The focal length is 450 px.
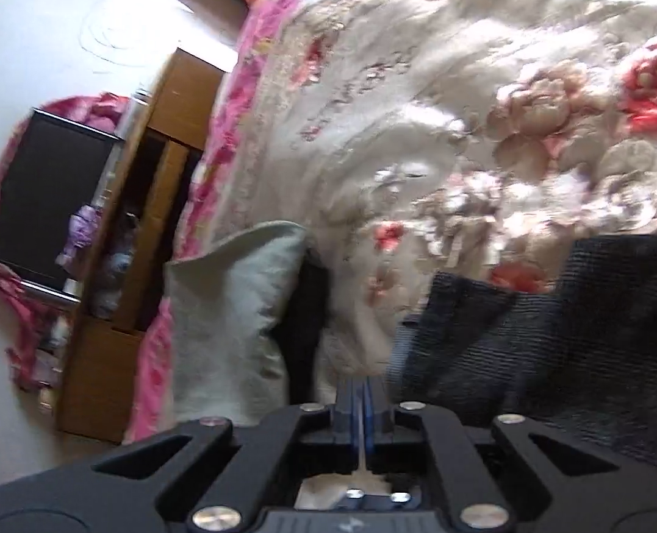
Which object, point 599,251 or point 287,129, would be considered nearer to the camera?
point 599,251

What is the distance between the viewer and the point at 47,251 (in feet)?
4.748

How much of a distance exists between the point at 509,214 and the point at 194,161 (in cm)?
134.7

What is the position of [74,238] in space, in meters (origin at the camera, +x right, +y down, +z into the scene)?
(-0.901, -0.104, 1.437)

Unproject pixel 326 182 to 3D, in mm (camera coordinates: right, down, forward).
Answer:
(-3, -95, 511)

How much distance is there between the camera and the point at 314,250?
50.1 centimetres

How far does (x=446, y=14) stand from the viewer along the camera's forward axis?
456 millimetres

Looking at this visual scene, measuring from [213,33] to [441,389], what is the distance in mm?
2374

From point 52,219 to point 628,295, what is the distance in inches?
69.56

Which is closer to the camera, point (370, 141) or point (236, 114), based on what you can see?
point (370, 141)

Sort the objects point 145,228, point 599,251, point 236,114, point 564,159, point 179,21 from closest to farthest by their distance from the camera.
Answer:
point 599,251 < point 564,159 < point 236,114 < point 145,228 < point 179,21

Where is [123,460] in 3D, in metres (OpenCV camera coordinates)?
(-0.037, 0.034, 0.071)

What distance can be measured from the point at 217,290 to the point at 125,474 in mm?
441

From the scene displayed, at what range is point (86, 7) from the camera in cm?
169.9

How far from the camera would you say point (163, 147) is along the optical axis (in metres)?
1.452

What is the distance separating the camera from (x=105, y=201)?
1366 mm

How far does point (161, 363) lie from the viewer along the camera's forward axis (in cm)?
81.6

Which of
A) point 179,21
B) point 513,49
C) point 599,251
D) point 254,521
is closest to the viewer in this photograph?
point 254,521

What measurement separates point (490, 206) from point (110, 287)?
129.6 centimetres

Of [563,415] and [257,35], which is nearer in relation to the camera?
[563,415]

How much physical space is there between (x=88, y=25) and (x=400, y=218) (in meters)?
2.084

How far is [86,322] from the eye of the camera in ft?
4.140

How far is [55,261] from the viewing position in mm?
1457
